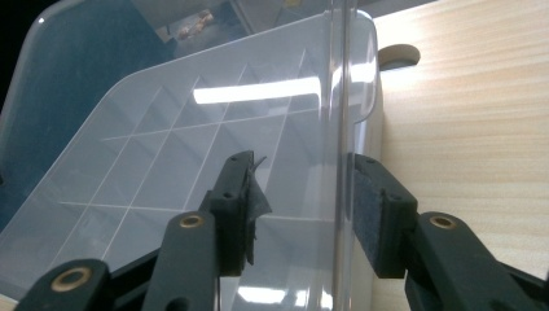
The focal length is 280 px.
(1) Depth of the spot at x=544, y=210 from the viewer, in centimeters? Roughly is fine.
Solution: Depth: 16 centimeters.
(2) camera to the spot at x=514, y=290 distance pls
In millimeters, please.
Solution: I'd estimate 52 millimeters.
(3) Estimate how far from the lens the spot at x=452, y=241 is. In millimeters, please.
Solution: The depth is 66 millimeters.
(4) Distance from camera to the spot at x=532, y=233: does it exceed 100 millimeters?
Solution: Yes
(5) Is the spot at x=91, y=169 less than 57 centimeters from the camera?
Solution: Yes
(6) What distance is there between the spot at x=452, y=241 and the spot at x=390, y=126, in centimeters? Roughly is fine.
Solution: roughly 20 centimeters
